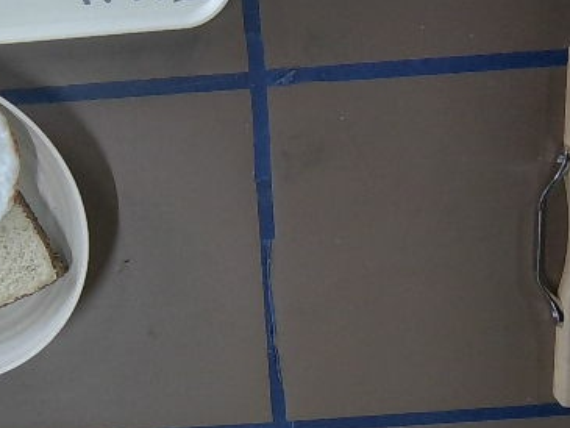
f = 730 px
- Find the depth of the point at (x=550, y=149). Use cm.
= 46.1
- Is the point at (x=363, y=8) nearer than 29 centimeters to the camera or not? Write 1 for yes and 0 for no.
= 0
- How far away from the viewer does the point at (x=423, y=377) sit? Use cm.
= 49.7
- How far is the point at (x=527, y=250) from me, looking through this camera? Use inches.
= 18.8
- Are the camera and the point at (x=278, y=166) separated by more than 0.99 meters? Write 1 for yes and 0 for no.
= 0
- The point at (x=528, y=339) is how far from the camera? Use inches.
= 19.3
